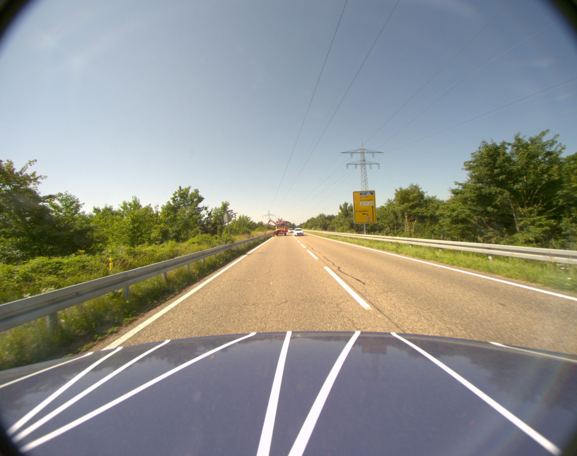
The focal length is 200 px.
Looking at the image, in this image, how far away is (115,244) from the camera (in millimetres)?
14380

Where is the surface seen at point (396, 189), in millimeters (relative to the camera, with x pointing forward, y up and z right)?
(27262, 5420, 14337)

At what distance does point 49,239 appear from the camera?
28.6 ft

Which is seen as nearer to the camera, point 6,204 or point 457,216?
point 6,204

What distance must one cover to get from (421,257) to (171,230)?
18.8m

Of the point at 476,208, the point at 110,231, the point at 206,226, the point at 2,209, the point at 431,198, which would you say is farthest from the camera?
the point at 206,226

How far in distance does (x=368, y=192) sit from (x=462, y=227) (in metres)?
8.40

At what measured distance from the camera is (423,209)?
20204 millimetres

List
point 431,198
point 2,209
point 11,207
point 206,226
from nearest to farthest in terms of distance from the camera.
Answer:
point 2,209
point 11,207
point 431,198
point 206,226

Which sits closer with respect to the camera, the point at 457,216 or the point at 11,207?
the point at 11,207

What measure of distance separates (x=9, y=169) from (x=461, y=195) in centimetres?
2509

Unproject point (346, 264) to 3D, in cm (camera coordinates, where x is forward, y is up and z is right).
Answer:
(867, -148, 244)

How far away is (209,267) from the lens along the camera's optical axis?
25.0ft

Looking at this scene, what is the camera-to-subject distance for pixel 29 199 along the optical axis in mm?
9251

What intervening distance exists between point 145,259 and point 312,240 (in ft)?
58.0

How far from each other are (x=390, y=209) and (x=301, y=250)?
20.5 m

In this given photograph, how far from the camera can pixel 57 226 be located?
9695mm

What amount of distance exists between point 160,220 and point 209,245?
619 centimetres

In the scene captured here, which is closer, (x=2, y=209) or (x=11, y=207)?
(x=2, y=209)

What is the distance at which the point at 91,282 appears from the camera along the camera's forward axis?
683cm

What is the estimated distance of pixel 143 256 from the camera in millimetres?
10202

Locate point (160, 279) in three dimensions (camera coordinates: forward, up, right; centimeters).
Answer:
(530, -130, -338)

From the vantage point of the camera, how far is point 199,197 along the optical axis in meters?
38.2
